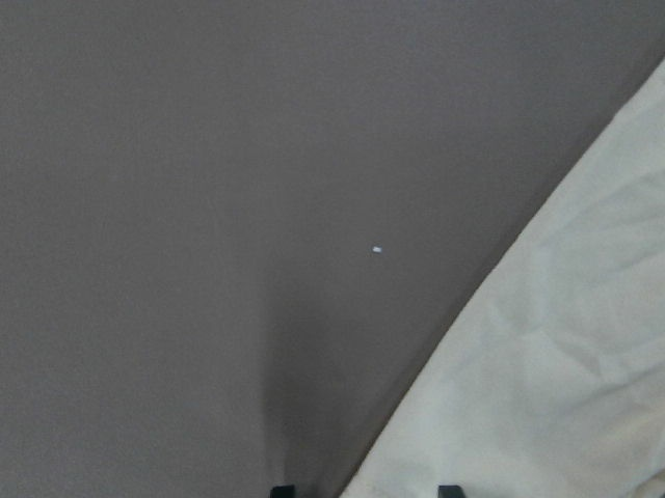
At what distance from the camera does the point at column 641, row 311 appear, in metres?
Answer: About 0.177 m.
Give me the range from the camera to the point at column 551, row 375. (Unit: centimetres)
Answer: About 17.0 cm.
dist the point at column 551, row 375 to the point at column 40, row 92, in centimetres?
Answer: About 19.0 cm.
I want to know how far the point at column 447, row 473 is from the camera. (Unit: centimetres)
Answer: About 16.0 cm.
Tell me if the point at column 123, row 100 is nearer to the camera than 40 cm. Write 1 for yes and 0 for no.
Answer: 1
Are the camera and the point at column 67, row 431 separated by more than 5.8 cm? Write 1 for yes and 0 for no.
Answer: 1
